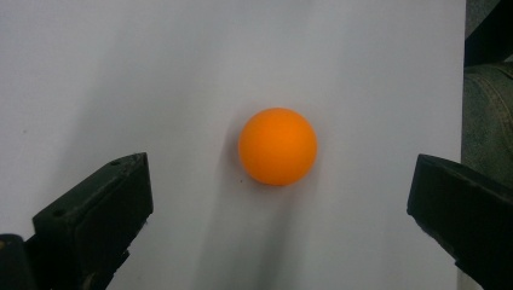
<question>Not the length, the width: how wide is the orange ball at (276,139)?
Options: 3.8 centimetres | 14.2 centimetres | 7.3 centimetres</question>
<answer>3.8 centimetres</answer>
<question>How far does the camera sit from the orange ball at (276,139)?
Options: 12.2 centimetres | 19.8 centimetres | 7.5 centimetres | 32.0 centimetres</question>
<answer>12.2 centimetres</answer>
